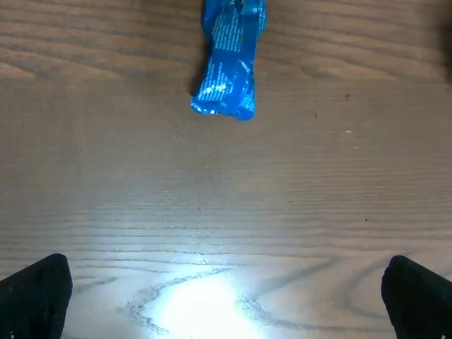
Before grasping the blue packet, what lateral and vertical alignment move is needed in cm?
Right: 0.8 cm / up: 6.6 cm
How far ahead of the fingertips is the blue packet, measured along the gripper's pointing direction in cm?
About 23.8 cm
